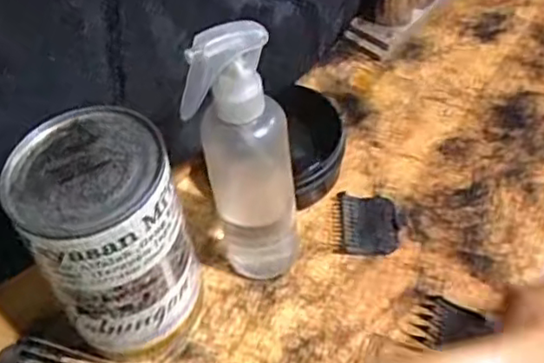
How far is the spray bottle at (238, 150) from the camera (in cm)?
39.4
